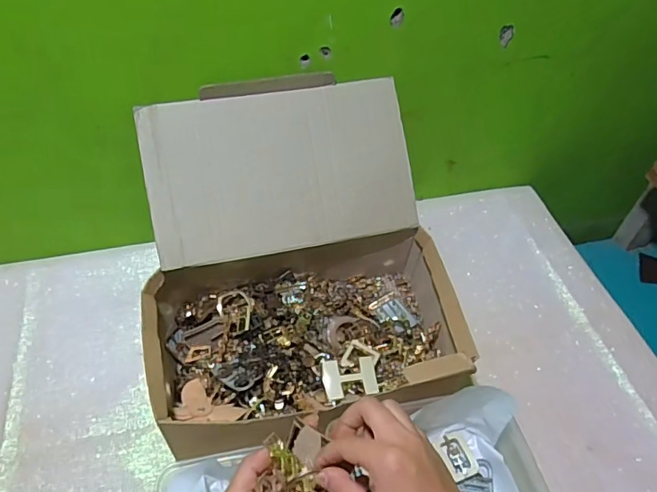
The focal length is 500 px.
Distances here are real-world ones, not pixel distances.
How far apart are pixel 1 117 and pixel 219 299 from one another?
1.037 ft

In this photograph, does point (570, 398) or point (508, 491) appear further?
point (570, 398)

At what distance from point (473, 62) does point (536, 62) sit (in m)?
0.096

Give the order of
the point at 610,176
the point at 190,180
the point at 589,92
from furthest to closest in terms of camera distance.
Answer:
the point at 610,176, the point at 589,92, the point at 190,180

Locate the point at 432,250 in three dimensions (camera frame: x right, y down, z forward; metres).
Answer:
(0.127, 0.005, 0.619)

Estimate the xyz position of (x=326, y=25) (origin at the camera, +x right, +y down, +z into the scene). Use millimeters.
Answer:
(-2, -253, 578)

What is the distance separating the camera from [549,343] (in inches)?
26.01

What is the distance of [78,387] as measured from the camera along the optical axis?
1.944ft

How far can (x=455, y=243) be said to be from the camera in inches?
30.30

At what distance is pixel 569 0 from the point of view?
0.632m

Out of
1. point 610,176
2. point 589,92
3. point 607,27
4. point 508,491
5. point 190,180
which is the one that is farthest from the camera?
point 610,176

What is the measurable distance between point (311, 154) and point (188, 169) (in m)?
0.148

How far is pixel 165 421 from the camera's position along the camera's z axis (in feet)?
1.527

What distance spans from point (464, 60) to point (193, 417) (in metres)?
0.543

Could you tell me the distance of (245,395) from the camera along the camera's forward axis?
539 mm

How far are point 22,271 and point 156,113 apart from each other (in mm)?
314

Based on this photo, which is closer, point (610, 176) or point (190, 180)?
point (190, 180)

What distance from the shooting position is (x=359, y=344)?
590 millimetres

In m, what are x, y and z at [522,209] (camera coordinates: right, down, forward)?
(0.311, -0.058, 0.807)

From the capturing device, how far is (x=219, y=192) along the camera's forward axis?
599mm

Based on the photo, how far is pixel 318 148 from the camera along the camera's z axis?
619 mm

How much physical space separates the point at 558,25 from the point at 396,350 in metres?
0.464

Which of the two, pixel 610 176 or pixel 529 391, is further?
pixel 610 176
